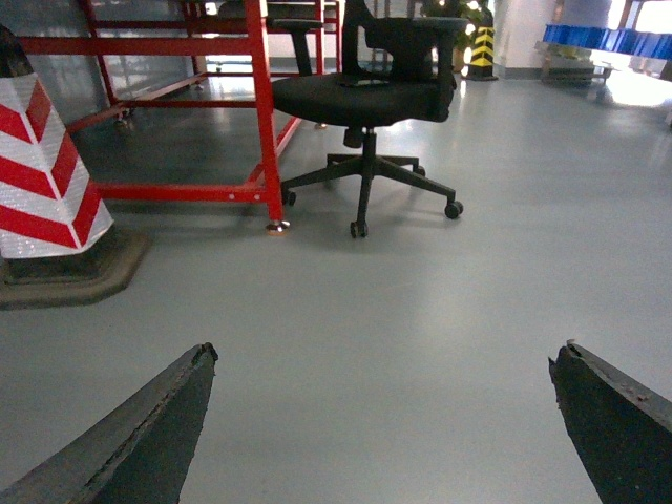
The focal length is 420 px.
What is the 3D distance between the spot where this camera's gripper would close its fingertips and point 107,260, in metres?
1.256

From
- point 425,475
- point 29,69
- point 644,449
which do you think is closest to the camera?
point 644,449

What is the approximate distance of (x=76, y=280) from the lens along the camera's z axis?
1.098 metres

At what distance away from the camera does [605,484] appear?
83 mm

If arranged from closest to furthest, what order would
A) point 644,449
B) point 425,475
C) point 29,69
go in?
point 644,449, point 425,475, point 29,69

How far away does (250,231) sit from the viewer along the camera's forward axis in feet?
4.606

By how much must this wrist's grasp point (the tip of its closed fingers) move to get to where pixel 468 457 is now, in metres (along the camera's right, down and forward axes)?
(0.205, 0.313, 0.618)

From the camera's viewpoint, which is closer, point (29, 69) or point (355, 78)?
point (29, 69)

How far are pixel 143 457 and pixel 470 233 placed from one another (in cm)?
138.9

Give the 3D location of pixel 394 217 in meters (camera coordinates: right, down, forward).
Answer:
(0.179, -0.153, 1.489)

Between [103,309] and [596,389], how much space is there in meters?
1.170

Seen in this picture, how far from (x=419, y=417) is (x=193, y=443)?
75.7 cm

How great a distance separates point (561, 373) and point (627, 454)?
0.074ft

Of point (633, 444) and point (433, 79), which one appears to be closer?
point (633, 444)

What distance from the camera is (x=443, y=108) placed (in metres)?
1.269

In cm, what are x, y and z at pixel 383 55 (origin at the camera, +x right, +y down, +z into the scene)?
(14.4, -73.8, 150.1)

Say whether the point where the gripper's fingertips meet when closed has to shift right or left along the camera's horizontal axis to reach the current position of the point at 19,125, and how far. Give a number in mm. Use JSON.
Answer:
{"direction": "left", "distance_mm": 737}

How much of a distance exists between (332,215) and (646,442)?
1.445 metres

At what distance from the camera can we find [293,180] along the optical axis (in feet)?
5.013

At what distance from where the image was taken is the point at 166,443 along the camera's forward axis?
8.3 centimetres

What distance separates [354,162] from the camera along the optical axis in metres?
1.518

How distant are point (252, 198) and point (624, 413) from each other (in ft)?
4.333

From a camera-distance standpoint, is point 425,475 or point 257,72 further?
point 257,72

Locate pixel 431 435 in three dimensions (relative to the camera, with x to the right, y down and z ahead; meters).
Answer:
(0.157, 0.312, 0.754)

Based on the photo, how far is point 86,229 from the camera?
1.104 meters

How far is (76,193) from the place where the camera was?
1.081 metres

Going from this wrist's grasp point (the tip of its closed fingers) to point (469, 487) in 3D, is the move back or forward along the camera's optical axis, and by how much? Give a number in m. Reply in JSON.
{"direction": "forward", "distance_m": 0.575}
